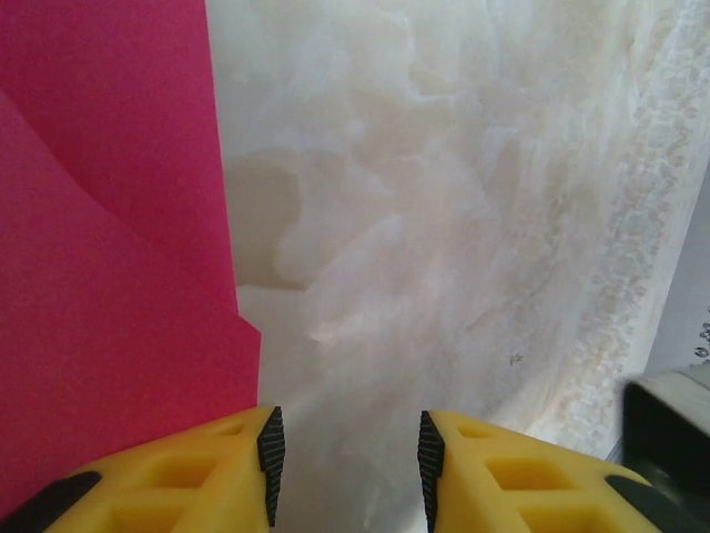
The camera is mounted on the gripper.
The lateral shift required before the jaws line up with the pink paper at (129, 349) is 3.3 centimeters to the left.
